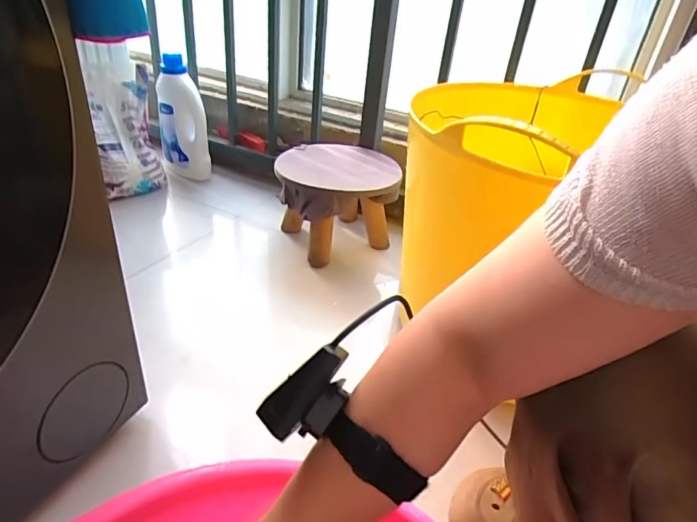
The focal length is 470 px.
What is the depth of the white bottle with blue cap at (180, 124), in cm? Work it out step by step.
Opposite edges: (175, 53), (189, 179)
Actual span ≈ 33.0 cm
Span in pixels = √((189 − 175)² + (179 − 53)²) = 127 px
Depth = focal length × actual span / span in pixels = 470 × 33.0 / 127 = 122.1 cm
